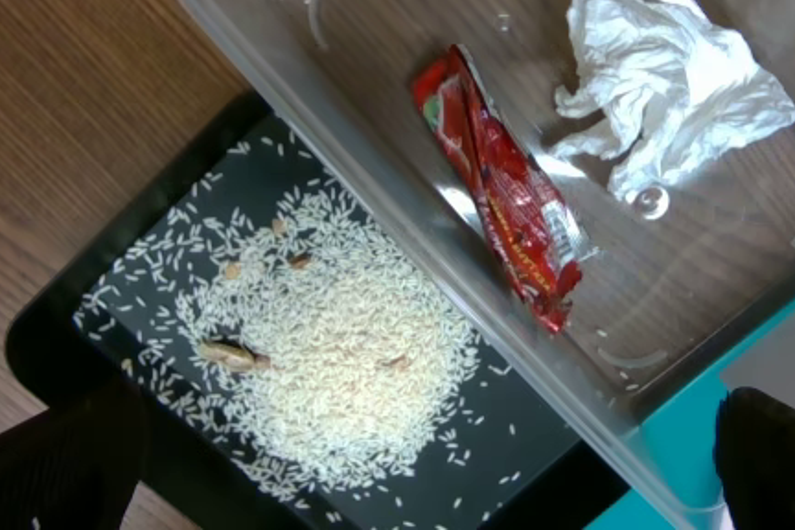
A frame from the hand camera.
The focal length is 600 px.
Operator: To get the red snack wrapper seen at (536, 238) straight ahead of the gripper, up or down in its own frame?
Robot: down
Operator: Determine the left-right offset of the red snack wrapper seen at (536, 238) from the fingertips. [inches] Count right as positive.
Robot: 2
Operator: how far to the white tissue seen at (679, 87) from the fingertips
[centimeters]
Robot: 20
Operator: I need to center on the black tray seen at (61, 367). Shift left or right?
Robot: left
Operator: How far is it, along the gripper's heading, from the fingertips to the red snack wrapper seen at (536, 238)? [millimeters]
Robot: 176
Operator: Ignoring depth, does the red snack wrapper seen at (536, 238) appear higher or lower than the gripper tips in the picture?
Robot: higher
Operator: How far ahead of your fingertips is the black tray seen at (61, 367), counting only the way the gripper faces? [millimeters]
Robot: 157
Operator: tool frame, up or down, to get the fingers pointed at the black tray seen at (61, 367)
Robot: down
